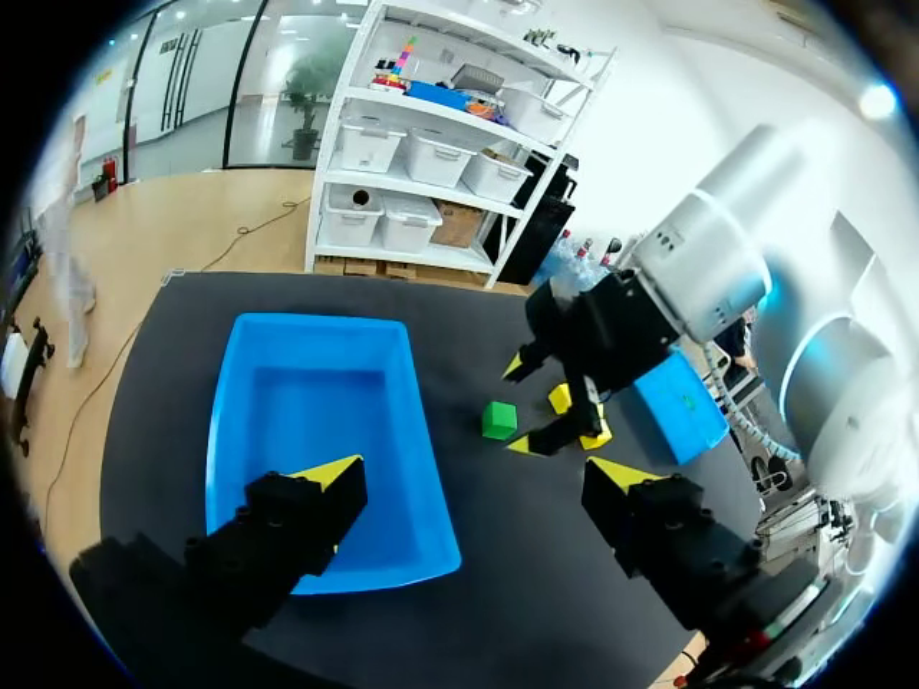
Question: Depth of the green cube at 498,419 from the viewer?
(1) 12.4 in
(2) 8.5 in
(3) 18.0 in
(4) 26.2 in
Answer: 1

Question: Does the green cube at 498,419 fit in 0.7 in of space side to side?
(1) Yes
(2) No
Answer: 2

